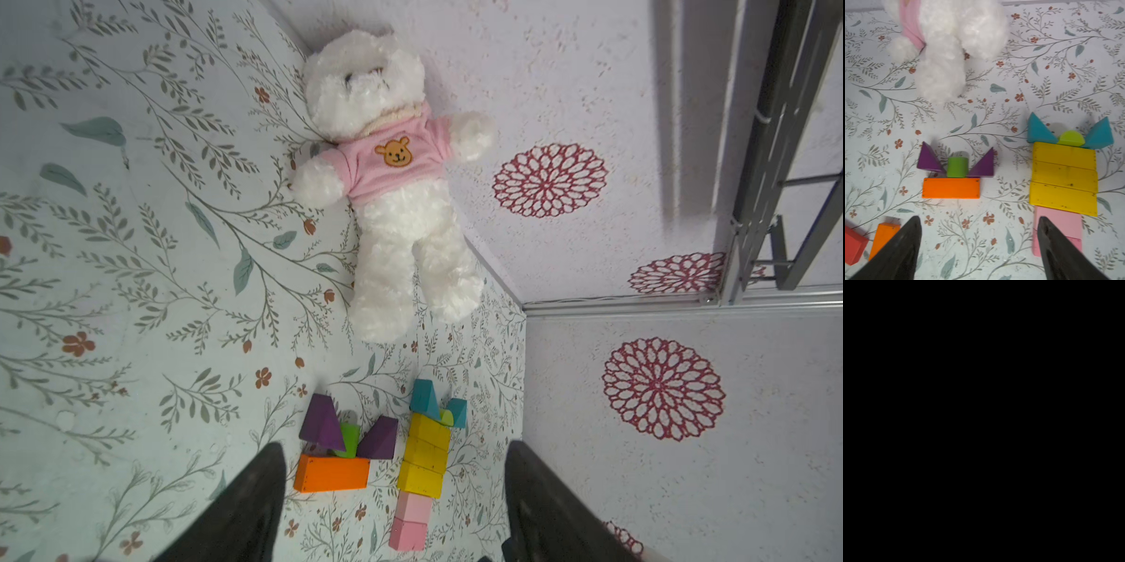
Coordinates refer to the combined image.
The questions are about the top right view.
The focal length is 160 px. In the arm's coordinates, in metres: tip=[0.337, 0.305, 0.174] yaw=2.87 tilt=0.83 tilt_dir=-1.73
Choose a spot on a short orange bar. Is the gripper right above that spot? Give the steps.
Short orange bar: pixel (951, 188)
Spot straight below the gripper: (993, 210)
Error right in the picture ≈ -0.062 m
Error up in the picture ≈ 0.030 m
Picture right, in the arm's axes = (cos(yaw), sin(yaw)) = (cos(2.87), sin(2.87)) = (-0.963, 0.268)
Picture up, in the arm's axes = (-sin(yaw), cos(yaw)) = (-0.268, -0.963)
Move = error right × picture right + error up × picture up = -0.062 × (-0.963, 0.268) + 0.030 × (-0.268, -0.963) = (0.052, -0.046) m
New position = tip + move = (0.337, 0.305) + (0.052, -0.046) = (0.389, 0.259) m
Length of the move = √(0.052² + (-0.046)²) = 0.069 m
Lined up (within 0.02 m)? 0.069 ≥ 0.02, so no
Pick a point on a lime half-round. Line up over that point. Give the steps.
Lime half-round: pixel (1071, 138)
Spot straight below the gripper: (993, 210)
Error right in the picture ≈ 0.121 m
Error up in the picture ≈ 0.095 m
Picture right, in the arm's axes = (cos(yaw), sin(yaw)) = (cos(2.87), sin(2.87)) = (-0.963, 0.268)
Picture up, in the arm's axes = (-sin(yaw), cos(yaw)) = (-0.268, -0.963)
Move = error right × picture right + error up × picture up = 0.121 × (-0.963, 0.268) + 0.095 × (-0.268, -0.963) = (-0.142, -0.059) m
New position = tip + move = (0.337, 0.305) + (-0.142, -0.059) = (0.195, 0.246) m
Length of the move = √((-0.142)² + (-0.059)²) = 0.154 m
Lined up before the move (within 0.02 m)? 0.154 ≥ 0.02, so no
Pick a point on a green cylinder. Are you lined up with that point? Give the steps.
Green cylinder: pixel (957, 167)
Spot straight below the gripper: (993, 210)
Error right in the picture ≈ -0.054 m
Error up in the picture ≈ 0.061 m
Picture right, in the arm's axes = (cos(yaw), sin(yaw)) = (cos(2.87), sin(2.87)) = (-0.963, 0.268)
Picture up, in the arm's axes = (-sin(yaw), cos(yaw)) = (-0.268, -0.963)
Move = error right × picture right + error up × picture up = -0.054 × (-0.963, 0.268) + 0.061 × (-0.268, -0.963) = (0.036, -0.073) m
New position = tip + move = (0.337, 0.305) + (0.036, -0.073) = (0.373, 0.232) m
Length of the move = √(0.036² + (-0.073)²) = 0.081 m
Lined up (within 0.02 m)? 0.081 ≥ 0.02, so no
